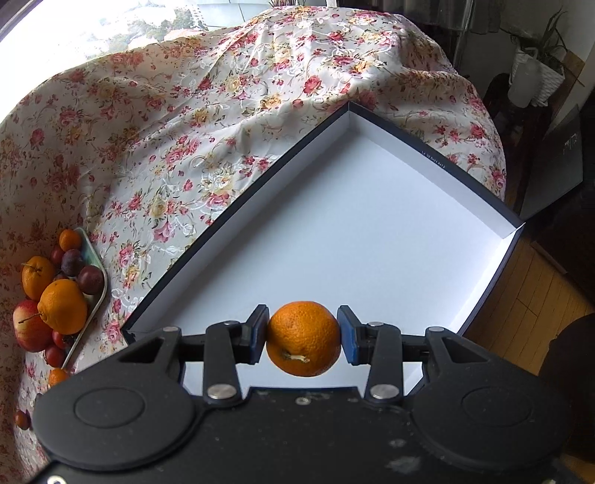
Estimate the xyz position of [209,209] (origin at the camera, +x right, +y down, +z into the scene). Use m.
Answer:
(-0.102, -0.037, 0.282)

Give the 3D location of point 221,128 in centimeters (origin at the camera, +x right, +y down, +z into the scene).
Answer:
(-11.0, -15.0, 32.8)

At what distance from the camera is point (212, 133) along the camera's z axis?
1.018ft

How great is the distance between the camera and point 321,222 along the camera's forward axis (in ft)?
0.847

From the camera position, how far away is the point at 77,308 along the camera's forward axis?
23.6 cm

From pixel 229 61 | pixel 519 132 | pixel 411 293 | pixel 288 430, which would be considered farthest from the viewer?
pixel 519 132

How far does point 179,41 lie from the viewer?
1.175ft

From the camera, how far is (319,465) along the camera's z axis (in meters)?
0.036

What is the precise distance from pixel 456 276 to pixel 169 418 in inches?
9.62

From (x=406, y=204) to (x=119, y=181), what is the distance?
0.383 metres

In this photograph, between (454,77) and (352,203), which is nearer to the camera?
(352,203)

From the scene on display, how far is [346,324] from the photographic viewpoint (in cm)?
10.7

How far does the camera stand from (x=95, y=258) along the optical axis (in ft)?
0.934

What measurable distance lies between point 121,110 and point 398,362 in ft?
1.495

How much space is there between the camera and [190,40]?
1.213 ft

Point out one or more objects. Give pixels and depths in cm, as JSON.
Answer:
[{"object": "mandarin", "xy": [303, 338], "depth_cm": 11.0}]

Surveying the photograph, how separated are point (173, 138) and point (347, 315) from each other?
1.159 feet

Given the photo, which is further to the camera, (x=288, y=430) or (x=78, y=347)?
(x=78, y=347)
